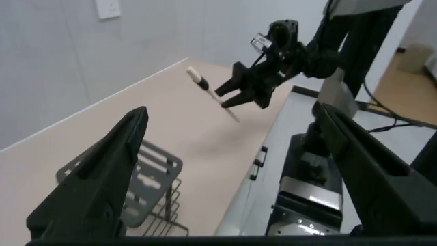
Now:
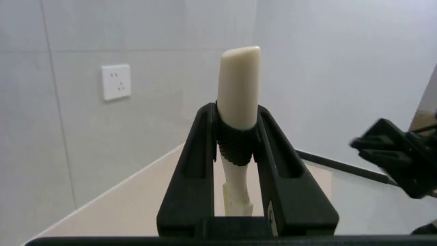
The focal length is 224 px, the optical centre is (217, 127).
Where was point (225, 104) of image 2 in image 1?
moved
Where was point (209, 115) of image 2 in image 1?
on the gripper
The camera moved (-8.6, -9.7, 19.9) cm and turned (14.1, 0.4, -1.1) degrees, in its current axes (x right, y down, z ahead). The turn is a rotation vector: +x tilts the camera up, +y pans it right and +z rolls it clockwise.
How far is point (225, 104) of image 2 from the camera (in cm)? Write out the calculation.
Same point in image 1: it moved, so can't triangulate
Depth by eye: about 9.3 cm
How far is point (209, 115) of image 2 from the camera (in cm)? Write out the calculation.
Same point in image 1: it moves with the camera, so can't triangulate
Depth by eye: about 10.1 cm
